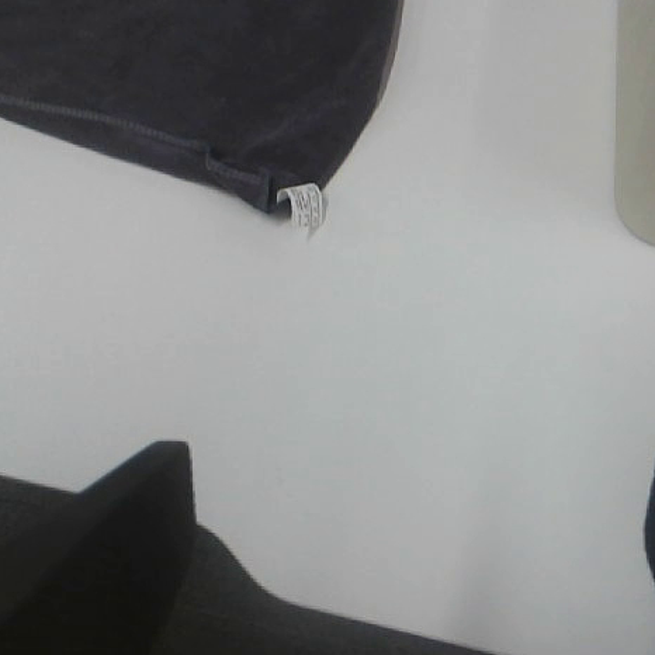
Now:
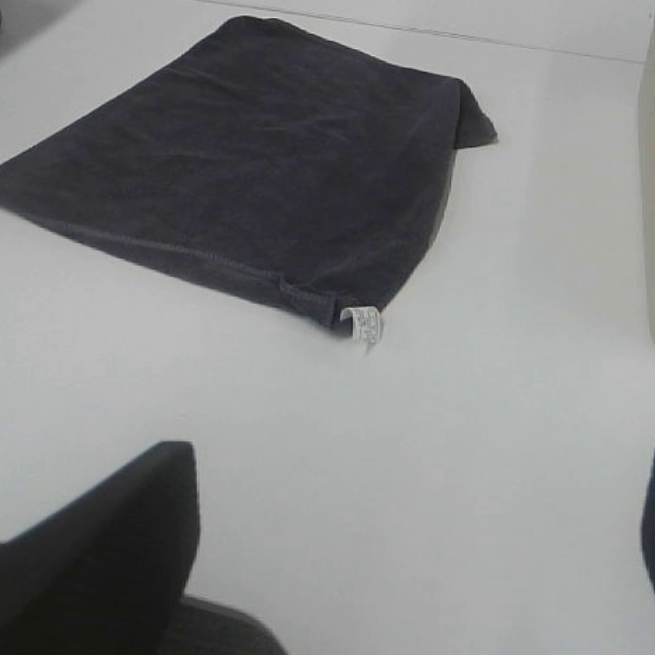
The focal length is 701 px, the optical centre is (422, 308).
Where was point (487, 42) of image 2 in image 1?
out of view
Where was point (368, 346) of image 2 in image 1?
[310, 230]
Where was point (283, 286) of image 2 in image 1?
[209, 161]
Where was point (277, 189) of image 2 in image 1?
[197, 31]
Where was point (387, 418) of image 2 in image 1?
[331, 311]
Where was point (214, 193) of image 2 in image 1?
[123, 38]
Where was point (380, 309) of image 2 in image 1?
[321, 186]
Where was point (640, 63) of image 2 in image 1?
out of view
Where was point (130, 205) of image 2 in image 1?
[25, 57]
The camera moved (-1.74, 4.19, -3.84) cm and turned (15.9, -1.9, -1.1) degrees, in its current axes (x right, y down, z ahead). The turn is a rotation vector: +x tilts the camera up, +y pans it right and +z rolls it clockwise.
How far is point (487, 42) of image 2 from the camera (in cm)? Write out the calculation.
In image 1: out of view, so can't triangulate
Depth by eye ≈ 67.4 cm
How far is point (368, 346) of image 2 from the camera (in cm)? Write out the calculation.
In image 1: (310, 230)
Lens distortion: small
Corrected for the turn = (310, 230) rotated by (-15.9, 1.9, 1.1) degrees = (333, 424)
Disparity in y = 424 − 346 = 78 px
Pixels from centre = 424 − 308 = 116 px
Depth = (focal length × move down − pixels from centre × move ahead) / disparity = (701 × 4.19 − 116 × (-3.84)) / 78 = (2937.19 − (-445.44)) / 78 = 3382.63 / 78 = 43.4 cm
